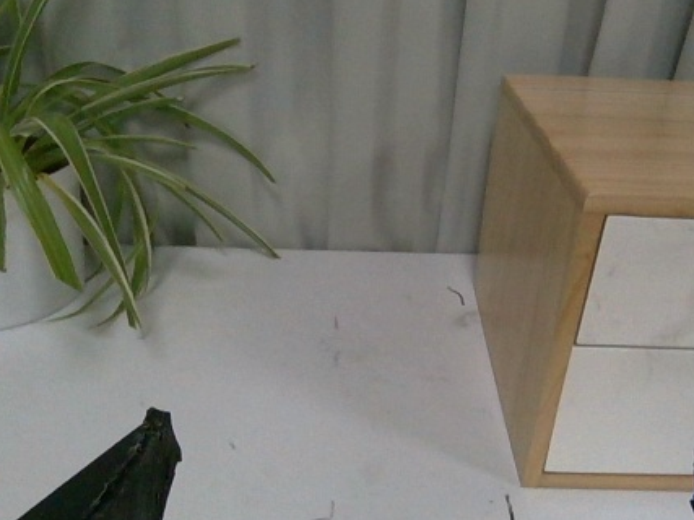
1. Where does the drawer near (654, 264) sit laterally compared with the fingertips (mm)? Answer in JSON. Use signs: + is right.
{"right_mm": 140}
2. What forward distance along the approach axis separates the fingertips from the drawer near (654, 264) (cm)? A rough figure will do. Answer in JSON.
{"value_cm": 22}
